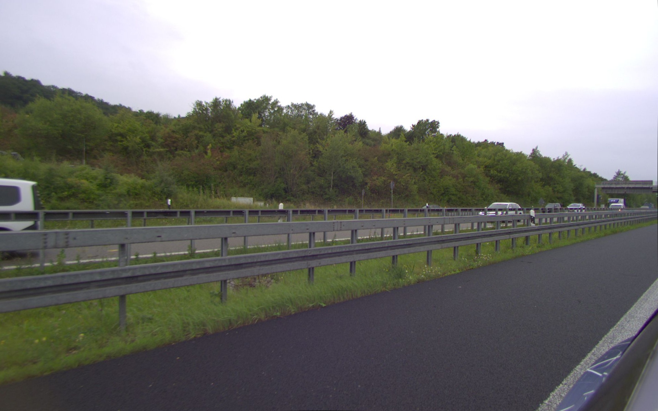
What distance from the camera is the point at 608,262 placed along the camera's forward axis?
8731mm

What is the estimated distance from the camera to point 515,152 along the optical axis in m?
69.5

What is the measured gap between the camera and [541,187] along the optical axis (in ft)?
243

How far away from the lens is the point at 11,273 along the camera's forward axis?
19.2ft

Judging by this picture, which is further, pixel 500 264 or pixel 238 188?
pixel 238 188

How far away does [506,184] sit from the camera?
69560mm

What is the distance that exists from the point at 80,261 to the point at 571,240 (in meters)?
16.0

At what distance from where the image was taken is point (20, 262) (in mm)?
5793

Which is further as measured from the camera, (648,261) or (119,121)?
(119,121)

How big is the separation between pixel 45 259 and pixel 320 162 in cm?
4292

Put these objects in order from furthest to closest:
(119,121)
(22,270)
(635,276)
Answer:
(119,121) → (635,276) → (22,270)

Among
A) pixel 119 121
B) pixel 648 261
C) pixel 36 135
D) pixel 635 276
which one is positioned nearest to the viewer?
pixel 635 276

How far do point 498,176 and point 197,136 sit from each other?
190 ft

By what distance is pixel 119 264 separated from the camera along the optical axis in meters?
6.70

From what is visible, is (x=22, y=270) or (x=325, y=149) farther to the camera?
(x=325, y=149)

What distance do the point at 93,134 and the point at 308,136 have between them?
2937cm

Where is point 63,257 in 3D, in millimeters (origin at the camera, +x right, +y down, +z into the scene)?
(-4708, 967, 6143)

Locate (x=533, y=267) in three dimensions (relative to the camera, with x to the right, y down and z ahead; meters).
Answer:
(4.92, 1.50, 8.02)

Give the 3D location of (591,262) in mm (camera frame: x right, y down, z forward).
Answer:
(6803, 1495, 8684)

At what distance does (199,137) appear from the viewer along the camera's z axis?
161 feet

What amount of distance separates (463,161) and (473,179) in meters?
4.45

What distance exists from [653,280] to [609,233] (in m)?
13.9

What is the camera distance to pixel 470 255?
10.0 metres
